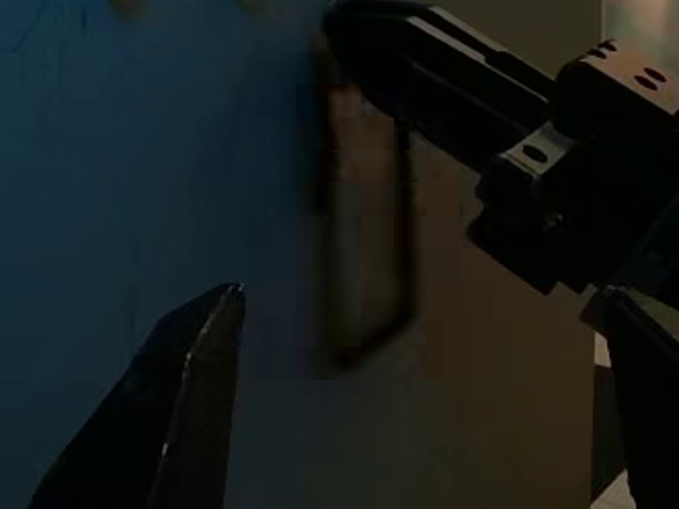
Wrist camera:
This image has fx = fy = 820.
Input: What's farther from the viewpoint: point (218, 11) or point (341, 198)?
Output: The more distant is point (341, 198).
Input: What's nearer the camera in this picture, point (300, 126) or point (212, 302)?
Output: Point (212, 302), by the look of it.
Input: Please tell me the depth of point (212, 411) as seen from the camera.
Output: Close to 0.094 metres.
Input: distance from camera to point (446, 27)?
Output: Maybe 0.232 metres.
